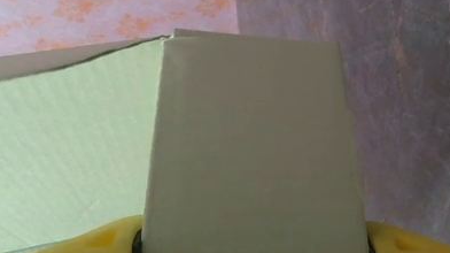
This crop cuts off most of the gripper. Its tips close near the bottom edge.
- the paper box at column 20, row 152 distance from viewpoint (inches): 5
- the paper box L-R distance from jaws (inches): left by 3
